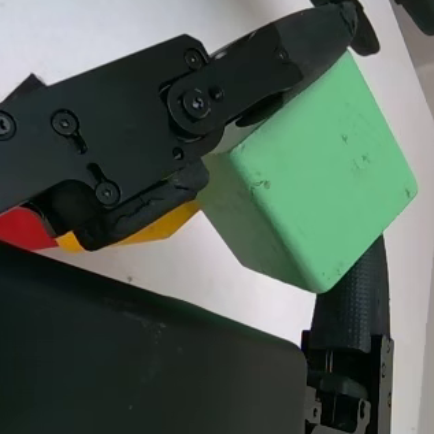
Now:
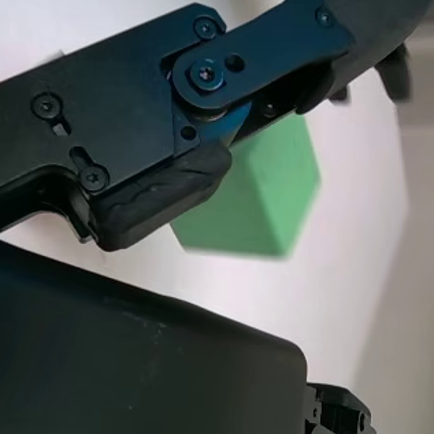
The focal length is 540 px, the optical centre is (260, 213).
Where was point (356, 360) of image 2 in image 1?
[428, 315]
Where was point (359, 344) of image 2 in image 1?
[427, 297]
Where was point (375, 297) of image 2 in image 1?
[433, 246]
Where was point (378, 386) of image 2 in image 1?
out of view
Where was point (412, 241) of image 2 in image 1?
out of view
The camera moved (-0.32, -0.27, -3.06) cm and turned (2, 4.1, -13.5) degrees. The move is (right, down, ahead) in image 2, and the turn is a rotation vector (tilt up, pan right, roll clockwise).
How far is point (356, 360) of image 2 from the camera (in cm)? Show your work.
Same point in image 1: (428, 315)
Lens distortion: small
Corrected for the turn = (428, 315) rotated by (-2, -4.1, 13.5) degrees = (358, 364)
Shift in y = 364 - 360 = 4 px, too small to triangulate
Depth ≈ 83.0 cm
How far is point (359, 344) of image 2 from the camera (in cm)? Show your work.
Same point in image 1: (427, 297)
Lens distortion: small
Corrected for the turn = (427, 297) rotated by (-2, -4.1, 13.5) degrees = (361, 346)
Shift in x = 361 - 359 = 2 px, too small to triangulate
Depth ≈ 84.0 cm
